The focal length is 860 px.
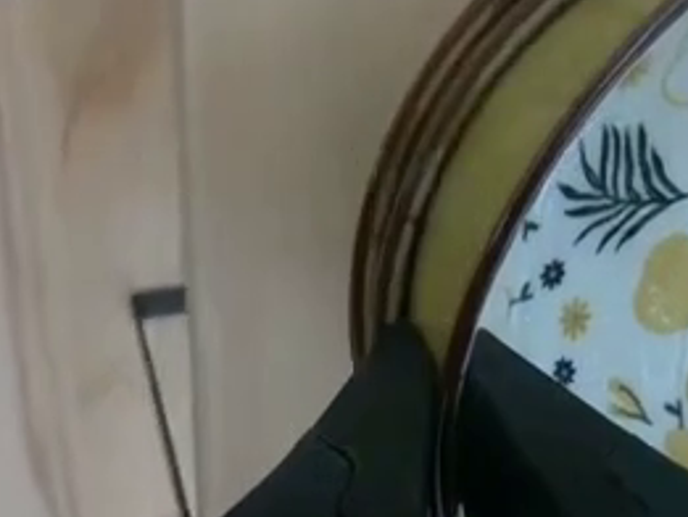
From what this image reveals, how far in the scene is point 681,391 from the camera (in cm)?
15.6

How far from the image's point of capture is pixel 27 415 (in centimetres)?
32.2

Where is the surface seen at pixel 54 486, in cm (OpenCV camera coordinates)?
(-11.1, 8.7, 33.6)

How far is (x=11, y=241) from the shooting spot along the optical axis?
298 mm

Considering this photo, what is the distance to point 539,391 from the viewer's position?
0.087 metres

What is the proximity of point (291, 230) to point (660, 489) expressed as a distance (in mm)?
105

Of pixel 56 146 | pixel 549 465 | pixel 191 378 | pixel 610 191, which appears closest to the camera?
pixel 549 465

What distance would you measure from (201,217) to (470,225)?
71mm

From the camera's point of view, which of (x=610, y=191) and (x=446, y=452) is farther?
(x=610, y=191)

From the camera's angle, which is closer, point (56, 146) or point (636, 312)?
point (636, 312)

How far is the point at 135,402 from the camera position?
0.335 metres

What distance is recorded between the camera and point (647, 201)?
0.480ft

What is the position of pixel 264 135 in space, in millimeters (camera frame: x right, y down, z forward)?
(-14, -22, 155)

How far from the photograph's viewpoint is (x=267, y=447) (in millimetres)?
179

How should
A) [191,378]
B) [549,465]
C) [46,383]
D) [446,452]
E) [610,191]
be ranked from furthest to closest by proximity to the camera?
1. [46,383]
2. [191,378]
3. [610,191]
4. [446,452]
5. [549,465]

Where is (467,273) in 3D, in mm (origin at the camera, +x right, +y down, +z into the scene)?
(14, 2, 96)

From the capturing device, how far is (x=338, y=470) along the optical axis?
0.070 meters

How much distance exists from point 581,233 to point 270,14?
6.5cm

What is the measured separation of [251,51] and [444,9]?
3.7cm

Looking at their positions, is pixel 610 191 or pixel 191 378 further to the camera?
pixel 191 378

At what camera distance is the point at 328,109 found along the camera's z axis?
0.514 ft

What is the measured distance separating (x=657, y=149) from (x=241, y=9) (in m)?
0.075

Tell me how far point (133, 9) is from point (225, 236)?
15.5cm
